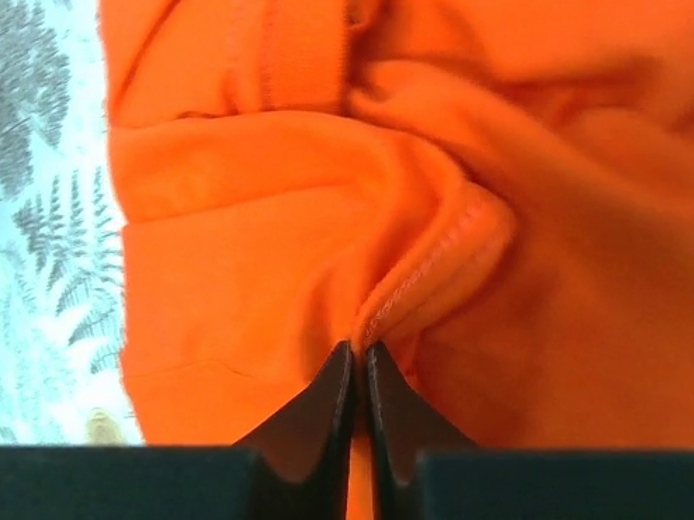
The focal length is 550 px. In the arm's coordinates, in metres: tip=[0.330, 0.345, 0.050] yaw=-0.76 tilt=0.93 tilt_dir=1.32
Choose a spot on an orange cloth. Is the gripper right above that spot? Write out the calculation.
Orange cloth: at (516, 163)
Going straight down, the gripper lands at: (395, 342)
Gap right in the picture ≈ 0.039 m
Gap up in the picture ≈ 0.049 m
Picture right, in the arm's axes = (cos(yaw), sin(yaw)) = (cos(-0.76), sin(-0.76)) = (0.725, -0.689)
Picture up, in the arm's axes = (-sin(yaw), cos(yaw)) = (0.689, 0.725)
Move = gap right × picture right + gap up × picture up = 0.039 × (0.725, -0.689) + 0.049 × (0.689, 0.725) = (0.062, 0.009) m
Goal = tip + move = (0.330, 0.345) + (0.062, 0.009) = (0.392, 0.354) m
Distance to move = √(0.062² + 0.009²) = 0.063 m
Lined up (within 0.02 m)? 0.063 ≥ 0.02, so no
